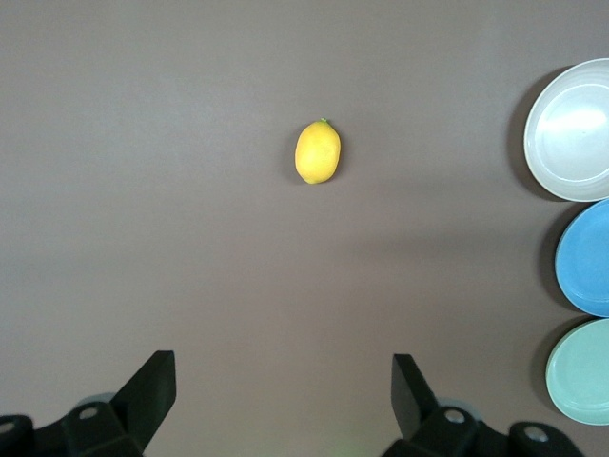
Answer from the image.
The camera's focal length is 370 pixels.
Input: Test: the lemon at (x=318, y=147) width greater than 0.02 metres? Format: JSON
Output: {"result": true}
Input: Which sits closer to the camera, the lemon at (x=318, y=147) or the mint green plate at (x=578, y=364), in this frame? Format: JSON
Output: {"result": "lemon"}
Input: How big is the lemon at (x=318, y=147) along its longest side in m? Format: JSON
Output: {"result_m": 0.085}
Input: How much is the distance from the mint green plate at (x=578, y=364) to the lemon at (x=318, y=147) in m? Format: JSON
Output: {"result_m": 0.558}
